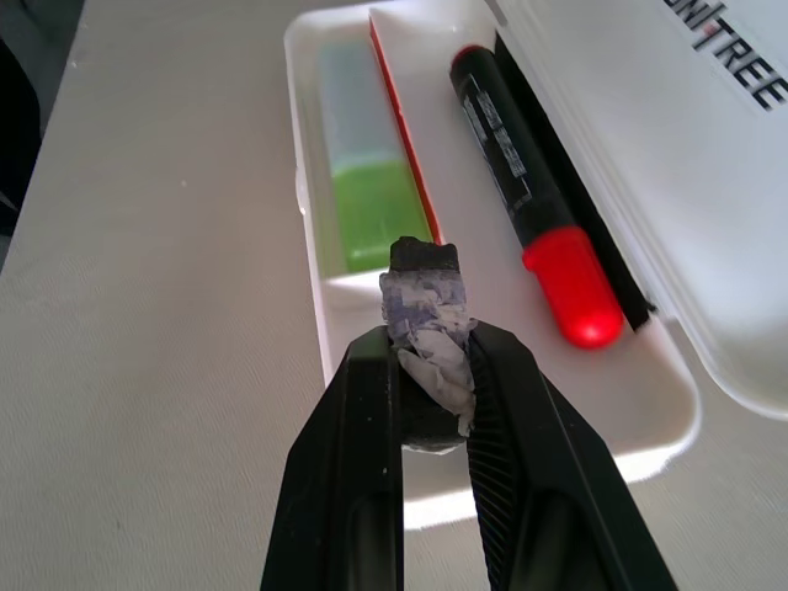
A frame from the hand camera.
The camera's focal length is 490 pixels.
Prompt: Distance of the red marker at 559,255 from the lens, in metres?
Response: 0.146 metres

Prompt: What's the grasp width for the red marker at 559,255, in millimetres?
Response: 17 millimetres

